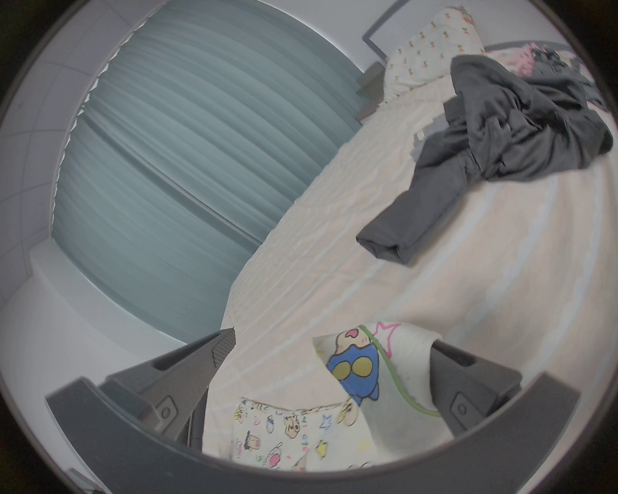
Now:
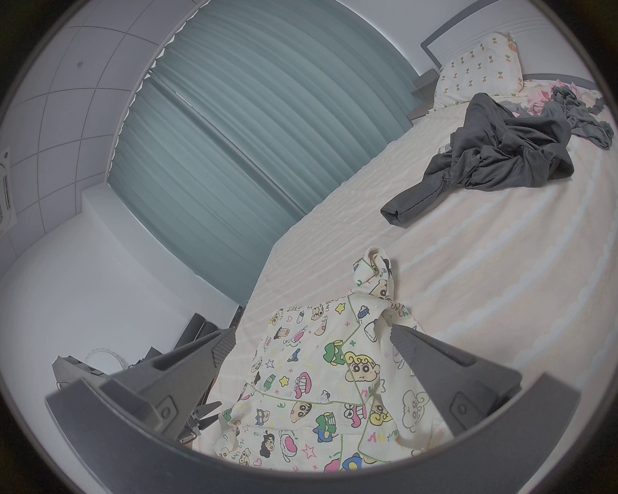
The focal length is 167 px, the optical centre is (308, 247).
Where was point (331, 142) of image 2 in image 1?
[276, 156]
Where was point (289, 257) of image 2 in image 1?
[244, 307]
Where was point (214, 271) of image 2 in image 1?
[175, 323]
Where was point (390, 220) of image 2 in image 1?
[376, 253]
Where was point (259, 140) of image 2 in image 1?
[194, 166]
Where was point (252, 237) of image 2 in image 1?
[207, 279]
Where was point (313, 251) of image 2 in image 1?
[269, 304]
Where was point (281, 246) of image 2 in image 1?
[237, 288]
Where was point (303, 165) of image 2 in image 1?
[248, 188]
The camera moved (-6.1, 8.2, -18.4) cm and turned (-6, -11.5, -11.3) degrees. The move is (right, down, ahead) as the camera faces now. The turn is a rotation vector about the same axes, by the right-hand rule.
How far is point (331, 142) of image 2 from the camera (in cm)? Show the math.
Match in image 1: (276, 156)
Lens distortion: too large to triangulate
Depth ≈ 121.7 cm
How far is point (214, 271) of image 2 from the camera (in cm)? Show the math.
Match in image 1: (175, 323)
Lens distortion: too large to triangulate
Depth ≈ 198.3 cm
